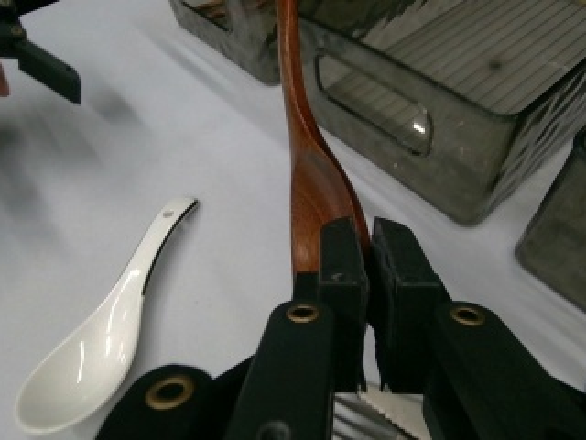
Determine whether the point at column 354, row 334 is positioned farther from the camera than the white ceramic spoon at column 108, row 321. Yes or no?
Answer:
no
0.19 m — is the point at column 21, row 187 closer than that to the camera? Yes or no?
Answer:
no
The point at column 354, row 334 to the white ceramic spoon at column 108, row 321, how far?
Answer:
~16.4 cm
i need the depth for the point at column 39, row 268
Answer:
~24.2 cm
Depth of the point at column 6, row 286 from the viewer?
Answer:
~23.9 cm
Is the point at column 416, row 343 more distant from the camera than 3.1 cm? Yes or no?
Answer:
yes
